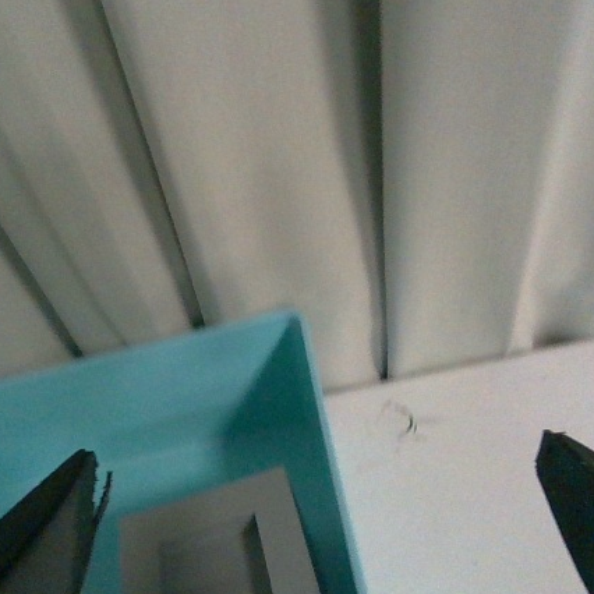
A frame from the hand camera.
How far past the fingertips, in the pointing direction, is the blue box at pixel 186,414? 23.3 cm
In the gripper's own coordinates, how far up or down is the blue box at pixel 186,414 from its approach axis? 17.8 cm down
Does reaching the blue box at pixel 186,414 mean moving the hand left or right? Left
